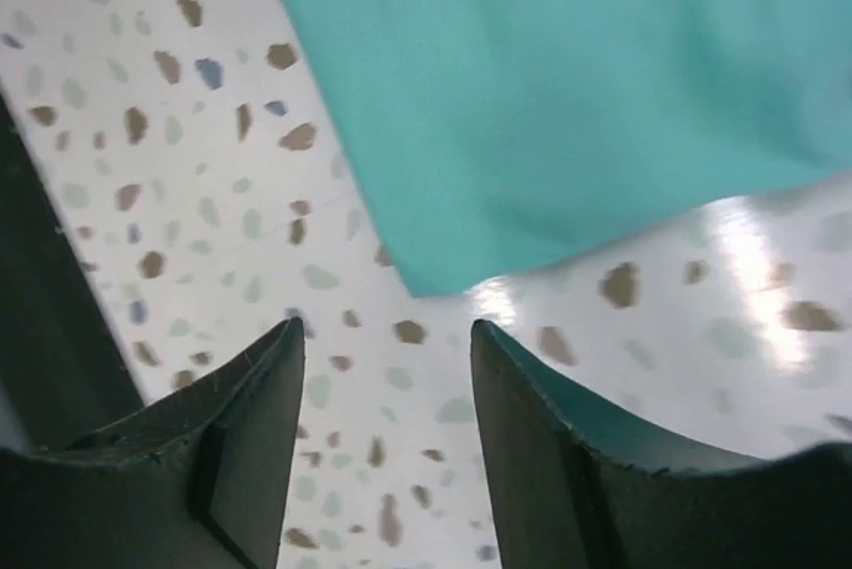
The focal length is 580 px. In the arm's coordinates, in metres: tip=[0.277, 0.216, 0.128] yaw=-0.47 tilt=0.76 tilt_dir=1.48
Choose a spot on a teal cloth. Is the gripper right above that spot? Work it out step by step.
Teal cloth: pixel (551, 77)
Spot straight below the gripper: (476, 260)
Offset right in the picture ≈ 0.029 m
Offset up in the picture ≈ 0.076 m
Picture right, in the arm's axes = (cos(yaw), sin(yaw)) = (cos(-0.47), sin(-0.47)) = (0.892, -0.453)
Picture up, in the arm's axes = (-sin(yaw), cos(yaw)) = (0.453, 0.892)
Move = offset right · picture right + offset up · picture up = 0.029 · (0.892, -0.453) + 0.076 · (0.453, 0.892) = (0.060, 0.055) m
New position = tip + move = (0.277, 0.216) + (0.060, 0.055) = (0.337, 0.271) m
Length of the move = √(0.060² + 0.055²) = 0.081 m
Lined up (within 0.02 m)? 0.081 ≥ 0.02, so no
